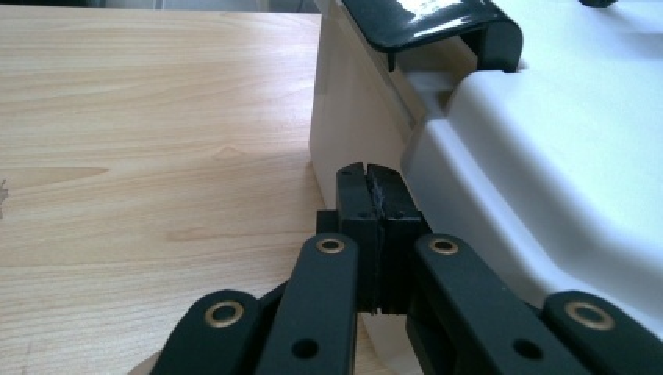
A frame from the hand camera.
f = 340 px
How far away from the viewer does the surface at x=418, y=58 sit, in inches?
It's 4.3 inches away.

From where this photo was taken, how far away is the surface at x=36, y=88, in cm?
Depth: 24.1 centimeters.

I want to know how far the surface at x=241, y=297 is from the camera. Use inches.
2.5 inches, roughly.

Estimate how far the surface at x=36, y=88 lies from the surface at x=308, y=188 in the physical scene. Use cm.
About 20.9 centimeters apart.

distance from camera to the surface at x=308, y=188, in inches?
Looks like 9.0 inches.

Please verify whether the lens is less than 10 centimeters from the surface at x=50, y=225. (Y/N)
N

